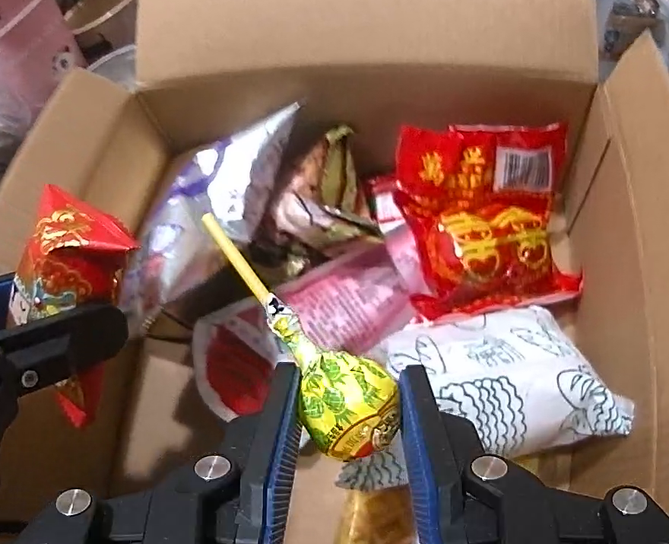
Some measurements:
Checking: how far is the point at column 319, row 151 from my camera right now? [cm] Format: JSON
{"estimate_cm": 21.5}
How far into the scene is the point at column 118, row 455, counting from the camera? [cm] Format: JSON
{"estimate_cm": 22.1}
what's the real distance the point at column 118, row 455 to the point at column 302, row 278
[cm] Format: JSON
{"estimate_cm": 14.1}
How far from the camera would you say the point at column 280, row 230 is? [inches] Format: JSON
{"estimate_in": 7.9}
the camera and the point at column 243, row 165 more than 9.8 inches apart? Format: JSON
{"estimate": false}
